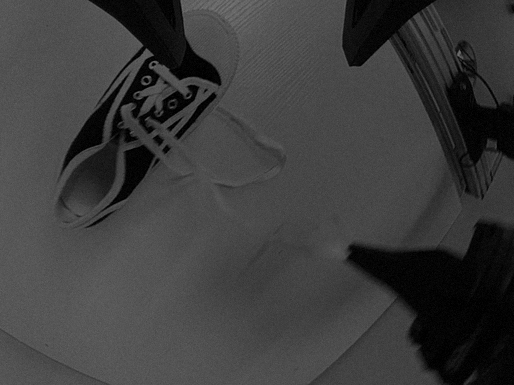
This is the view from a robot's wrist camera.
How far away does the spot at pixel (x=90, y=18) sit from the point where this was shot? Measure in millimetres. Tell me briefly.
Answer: 201 millimeters or so.
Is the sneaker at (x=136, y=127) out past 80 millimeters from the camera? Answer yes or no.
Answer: yes
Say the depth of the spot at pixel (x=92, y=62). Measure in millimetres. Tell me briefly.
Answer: Depth: 217 millimeters.
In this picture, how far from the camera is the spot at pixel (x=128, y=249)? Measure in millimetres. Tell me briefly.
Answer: Roughly 288 millimeters from the viewpoint.
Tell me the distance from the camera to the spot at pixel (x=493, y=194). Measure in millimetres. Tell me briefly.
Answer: Its depth is about 495 millimeters.
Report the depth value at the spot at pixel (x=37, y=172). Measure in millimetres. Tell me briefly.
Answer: Approximately 226 millimeters.
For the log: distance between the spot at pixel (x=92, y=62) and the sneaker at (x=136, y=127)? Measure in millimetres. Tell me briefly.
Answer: Roughly 112 millimeters in a straight line.
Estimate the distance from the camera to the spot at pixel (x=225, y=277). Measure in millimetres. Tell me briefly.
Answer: Close to 345 millimeters.
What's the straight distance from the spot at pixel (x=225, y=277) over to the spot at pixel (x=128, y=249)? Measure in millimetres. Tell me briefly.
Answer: Straight line: 128 millimeters.
